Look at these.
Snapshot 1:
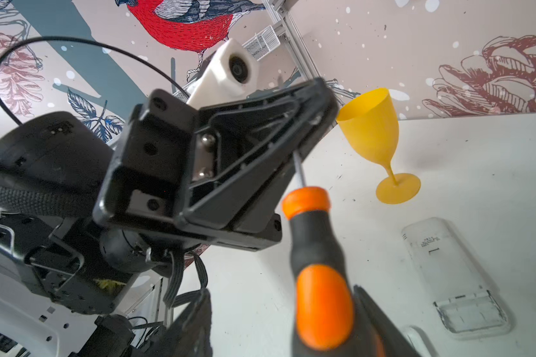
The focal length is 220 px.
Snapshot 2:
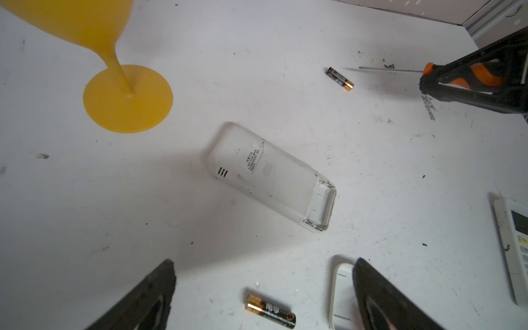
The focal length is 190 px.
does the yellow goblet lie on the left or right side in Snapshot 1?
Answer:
right
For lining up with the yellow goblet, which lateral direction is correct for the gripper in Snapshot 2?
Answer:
left
